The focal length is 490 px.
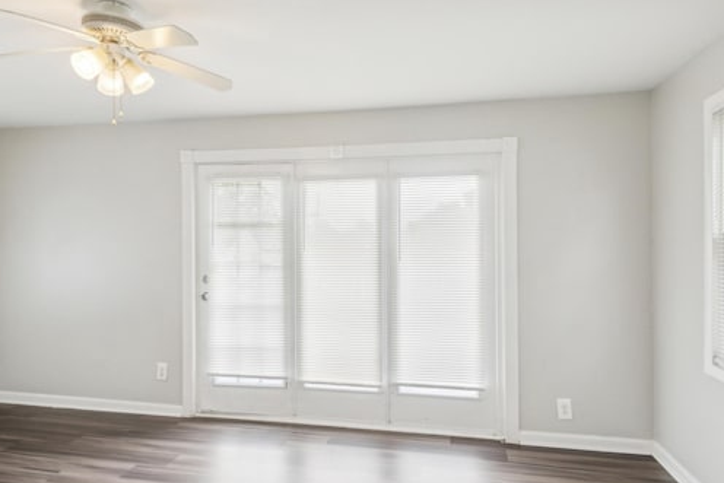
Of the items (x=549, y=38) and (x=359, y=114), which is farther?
(x=359, y=114)

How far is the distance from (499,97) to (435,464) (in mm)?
2436

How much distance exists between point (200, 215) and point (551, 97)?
2736 mm

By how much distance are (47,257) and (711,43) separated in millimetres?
4813

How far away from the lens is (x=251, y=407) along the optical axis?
12.5ft

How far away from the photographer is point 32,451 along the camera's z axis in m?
3.16

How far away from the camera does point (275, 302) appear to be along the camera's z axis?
3748mm

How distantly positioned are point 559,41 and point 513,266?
58.8 inches

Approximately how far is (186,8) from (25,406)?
3782 mm

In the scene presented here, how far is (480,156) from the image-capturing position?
3.49m

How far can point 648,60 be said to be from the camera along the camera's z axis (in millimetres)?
2720

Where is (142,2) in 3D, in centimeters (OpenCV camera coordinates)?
(-90, -98, 199)

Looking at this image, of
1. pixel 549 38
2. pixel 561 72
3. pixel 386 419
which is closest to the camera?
pixel 549 38

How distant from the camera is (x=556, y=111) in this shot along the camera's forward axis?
3.39 meters

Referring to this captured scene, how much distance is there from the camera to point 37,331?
4092mm

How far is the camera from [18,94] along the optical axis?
126 inches

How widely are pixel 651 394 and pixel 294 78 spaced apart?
3.07 meters

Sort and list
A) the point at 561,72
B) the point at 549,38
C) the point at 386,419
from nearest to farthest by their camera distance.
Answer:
the point at 549,38
the point at 561,72
the point at 386,419

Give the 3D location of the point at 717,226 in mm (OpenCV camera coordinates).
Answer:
(1752, -71, 2455)

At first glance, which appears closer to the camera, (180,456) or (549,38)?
(549,38)

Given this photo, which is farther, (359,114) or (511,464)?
(359,114)

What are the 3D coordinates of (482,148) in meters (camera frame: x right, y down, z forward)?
(0.84, -0.65, 3.45)

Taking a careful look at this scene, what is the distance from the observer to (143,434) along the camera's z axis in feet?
11.4
